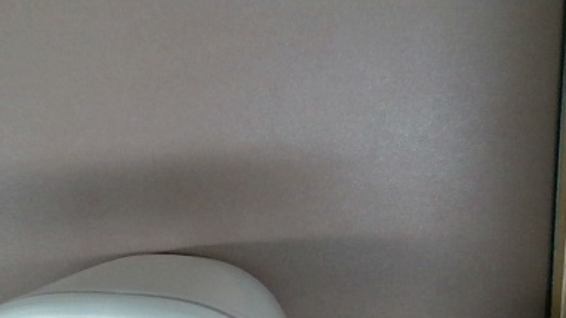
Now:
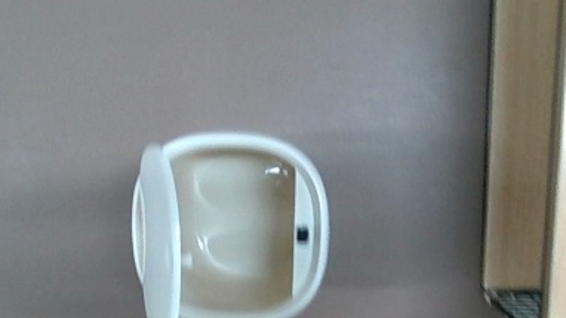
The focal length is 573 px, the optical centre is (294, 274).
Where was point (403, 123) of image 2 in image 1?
[421, 227]
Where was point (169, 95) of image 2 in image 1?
[39, 181]
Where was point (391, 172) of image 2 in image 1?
[402, 302]
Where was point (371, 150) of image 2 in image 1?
[369, 268]
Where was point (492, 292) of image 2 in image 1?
out of view
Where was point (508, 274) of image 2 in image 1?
out of view
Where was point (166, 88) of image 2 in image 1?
[34, 169]
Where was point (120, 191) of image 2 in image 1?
out of view
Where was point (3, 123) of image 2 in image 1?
out of view
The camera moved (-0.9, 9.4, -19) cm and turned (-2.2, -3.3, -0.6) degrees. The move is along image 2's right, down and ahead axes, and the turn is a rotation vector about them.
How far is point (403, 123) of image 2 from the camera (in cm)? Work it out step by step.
In image 1: (421, 227)
Lens distortion: small
Without the rotation = (421, 227) rotated by (2.2, 3.3, 0.6) degrees = (457, 205)
Disparity in y = 205 - 123 = 82 px
Pixels from centre = 205 - 274 = -69 px
Depth = (focal length * move down - pixels from centre * move ahead) / disparity = (573 * 9.4 - (-69) * (-19)) / 82 = (5386.2 - 1311) / 82 = 4075.2 / 82 = 49.7 cm
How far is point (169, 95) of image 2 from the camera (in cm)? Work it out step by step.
In image 1: (39, 181)
Lens distortion: small
Without the rotation = (39, 181) rotated by (2.2, 3.3, 0.6) degrees = (77, 158)
Disparity in x = 77 - 169 = -92 px
Pixels from centre = 77 - 294 = -217 px
Depth = (focal length * move right - pixels from centre * move ahead) / disparity = (573 * (-0.9) - (-217) * (-19)) / (-92) = (-515.7 - 4123) / (-92) = -4638.7 / (-92) = 50.4 cm
